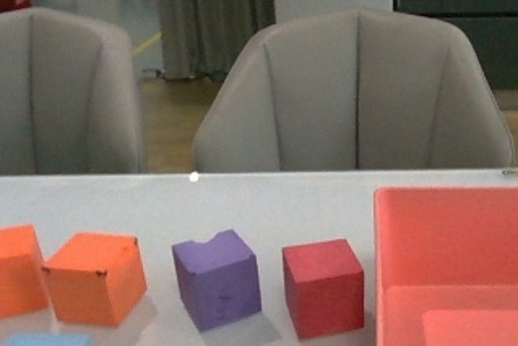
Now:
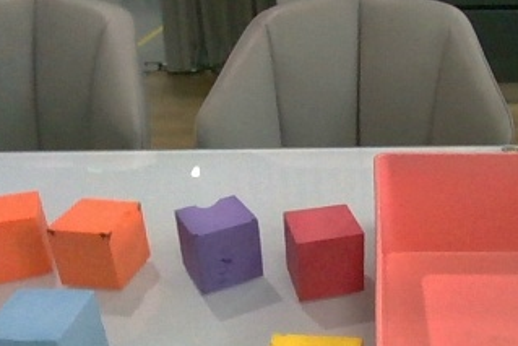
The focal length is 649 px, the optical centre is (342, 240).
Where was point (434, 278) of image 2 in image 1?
[435, 314]
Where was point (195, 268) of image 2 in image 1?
[193, 306]
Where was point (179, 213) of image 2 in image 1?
[176, 249]
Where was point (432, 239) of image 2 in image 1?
[433, 273]
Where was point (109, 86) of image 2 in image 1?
[106, 107]
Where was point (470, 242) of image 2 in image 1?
[471, 276]
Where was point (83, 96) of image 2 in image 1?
[80, 116]
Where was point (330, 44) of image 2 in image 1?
[328, 63]
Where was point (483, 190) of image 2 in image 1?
[484, 225]
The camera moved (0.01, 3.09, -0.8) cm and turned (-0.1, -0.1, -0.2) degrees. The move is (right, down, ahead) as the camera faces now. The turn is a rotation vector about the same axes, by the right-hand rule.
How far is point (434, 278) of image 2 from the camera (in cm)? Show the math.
Same point in image 1: (435, 314)
Lens distortion: small
With the camera's turn undone = (435, 314) rotated by (0.1, 0.1, 0.2) degrees = (436, 313)
Parallax in y = 313 - 278 = 35 px
Pixels from centre = 313 - 240 = 73 px
Depth = (focal length × move down - pixels from centre × move ahead) / parallax = (649 × 3.09 - 73 × (-0.8)) / 35 = (2005.41 - (-58.4)) / 35 = 2063.81 / 35 = 59.0 cm
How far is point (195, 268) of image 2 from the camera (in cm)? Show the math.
Same point in image 1: (193, 306)
Lens distortion: small
With the camera's turn undone = (193, 306) rotated by (0.1, 0.1, 0.2) degrees = (194, 304)
Parallax in y = 304 - 268 = 36 px
Pixels from centre = 304 - 240 = 64 px
Depth = (focal length × move down - pixels from centre × move ahead) / parallax = (649 × 3.09 - 64 × (-0.8)) / 36 = (2005.41 - (-51.2)) / 36 = 2056.61 / 36 = 57.1 cm
